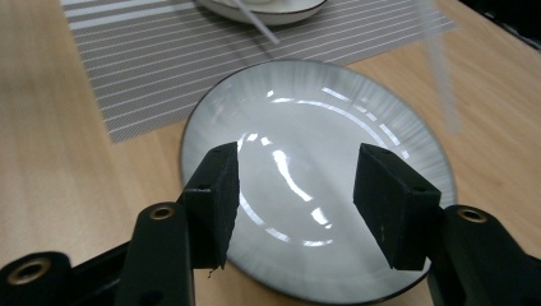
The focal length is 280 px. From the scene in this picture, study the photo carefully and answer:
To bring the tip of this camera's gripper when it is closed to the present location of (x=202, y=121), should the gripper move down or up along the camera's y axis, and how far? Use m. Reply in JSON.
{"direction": "up", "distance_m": 0.027}

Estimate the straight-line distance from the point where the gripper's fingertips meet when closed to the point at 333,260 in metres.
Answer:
0.088

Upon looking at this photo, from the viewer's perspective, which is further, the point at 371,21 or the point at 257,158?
the point at 371,21

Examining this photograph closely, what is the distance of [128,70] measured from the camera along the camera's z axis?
9.87 inches

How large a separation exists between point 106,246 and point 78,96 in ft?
0.439

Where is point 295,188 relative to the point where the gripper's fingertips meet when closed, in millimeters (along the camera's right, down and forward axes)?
(9, 19, 86)

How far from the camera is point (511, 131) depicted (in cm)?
27.6

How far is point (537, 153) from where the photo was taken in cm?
26.3

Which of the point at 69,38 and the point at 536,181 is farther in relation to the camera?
the point at 69,38

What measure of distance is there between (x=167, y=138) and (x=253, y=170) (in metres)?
0.074

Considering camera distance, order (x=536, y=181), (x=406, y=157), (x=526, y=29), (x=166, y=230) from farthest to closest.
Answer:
(x=526, y=29)
(x=536, y=181)
(x=406, y=157)
(x=166, y=230)

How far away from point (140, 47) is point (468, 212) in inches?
11.51

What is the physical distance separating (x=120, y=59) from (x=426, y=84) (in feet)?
1.026

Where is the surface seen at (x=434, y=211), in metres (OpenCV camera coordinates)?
(0.041, 0.014, 0.068)

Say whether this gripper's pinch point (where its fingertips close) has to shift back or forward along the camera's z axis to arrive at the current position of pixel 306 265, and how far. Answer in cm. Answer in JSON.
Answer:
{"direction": "forward", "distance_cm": 5.2}

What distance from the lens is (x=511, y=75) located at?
13.02 inches

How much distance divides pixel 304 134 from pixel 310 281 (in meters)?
0.113

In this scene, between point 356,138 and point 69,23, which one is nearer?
point 356,138

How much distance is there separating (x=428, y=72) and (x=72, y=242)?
36.3 cm

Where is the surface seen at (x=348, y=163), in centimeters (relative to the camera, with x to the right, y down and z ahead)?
(6.1, 0.9, 21.4)

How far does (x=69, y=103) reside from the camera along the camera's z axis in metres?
0.223

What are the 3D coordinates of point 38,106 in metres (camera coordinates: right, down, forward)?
(-0.183, -0.036, 0.217)

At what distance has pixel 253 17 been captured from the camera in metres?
0.264

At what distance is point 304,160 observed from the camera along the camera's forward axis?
0.212 meters

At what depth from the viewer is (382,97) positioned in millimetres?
224

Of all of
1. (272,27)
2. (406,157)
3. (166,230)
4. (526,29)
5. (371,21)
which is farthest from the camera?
(526,29)

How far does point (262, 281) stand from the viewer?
0.434 feet
